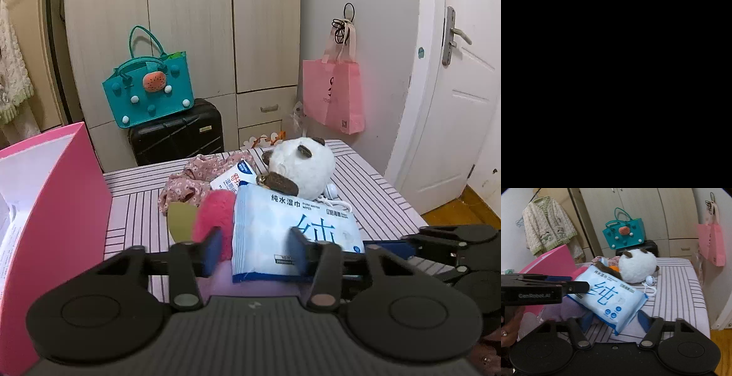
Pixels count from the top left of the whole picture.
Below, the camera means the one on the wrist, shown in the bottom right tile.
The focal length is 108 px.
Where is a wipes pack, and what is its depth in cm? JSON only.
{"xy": [615, 298], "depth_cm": 15.5}
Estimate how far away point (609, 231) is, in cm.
76.8
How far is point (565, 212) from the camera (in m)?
0.955
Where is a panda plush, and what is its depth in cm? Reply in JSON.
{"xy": [638, 266], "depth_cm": 19.8}
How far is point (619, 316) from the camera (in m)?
0.146
